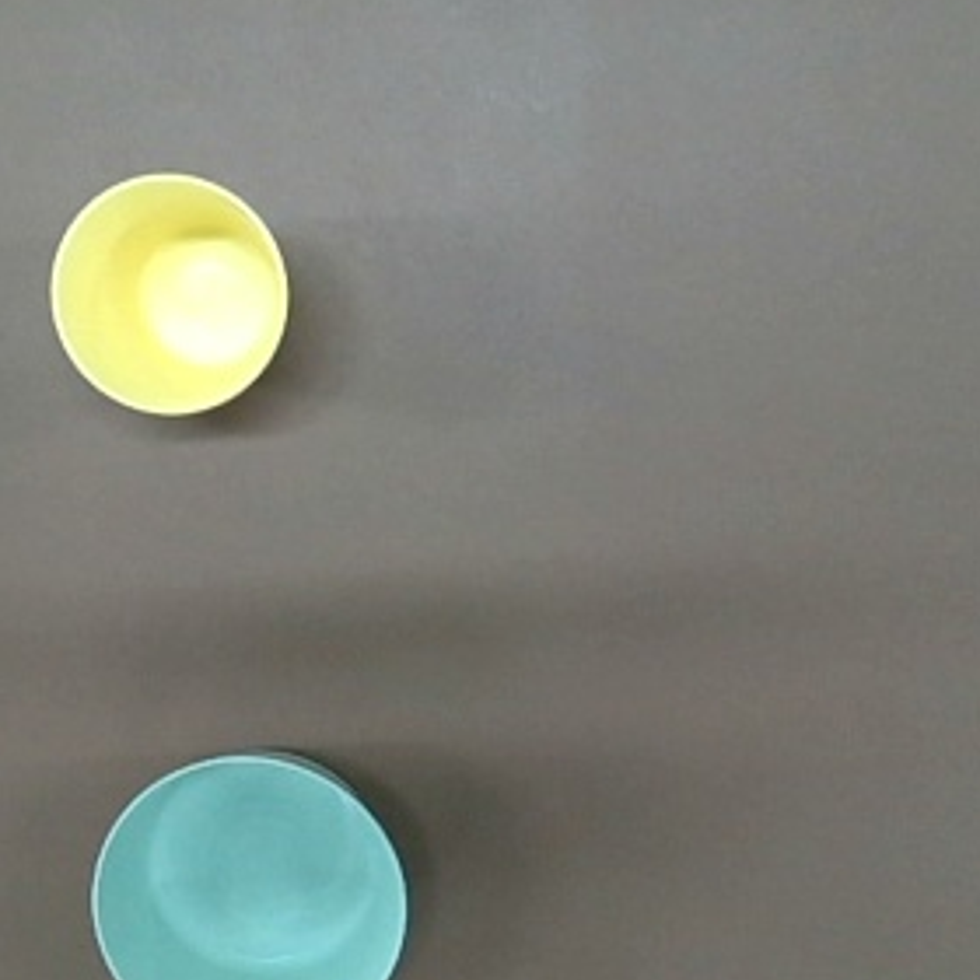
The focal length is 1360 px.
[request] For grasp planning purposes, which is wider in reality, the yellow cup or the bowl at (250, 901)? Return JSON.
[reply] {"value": "bowl"}
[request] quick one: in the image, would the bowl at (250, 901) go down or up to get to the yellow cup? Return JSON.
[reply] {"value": "up"}
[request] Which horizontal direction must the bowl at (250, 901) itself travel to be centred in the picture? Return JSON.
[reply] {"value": "right"}
